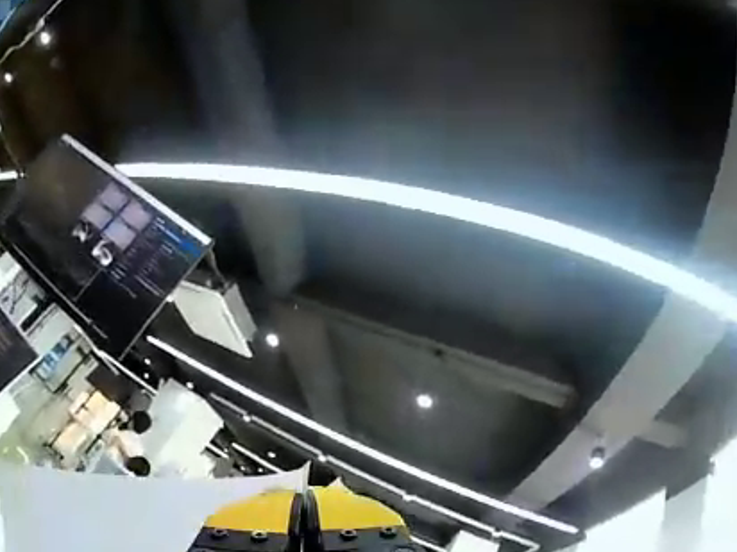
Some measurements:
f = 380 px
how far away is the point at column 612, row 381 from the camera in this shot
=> 84.9 in.
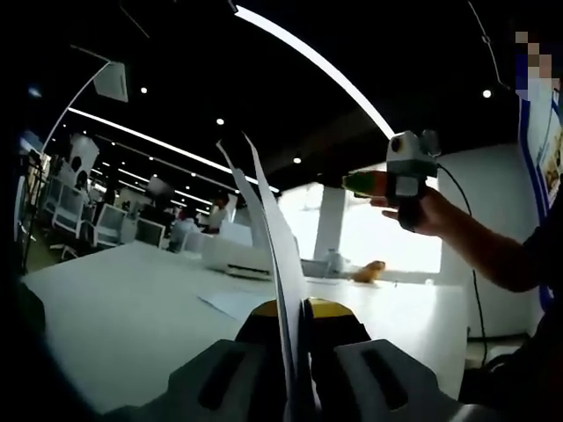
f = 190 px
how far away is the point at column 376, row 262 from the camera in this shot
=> 66.5 in.
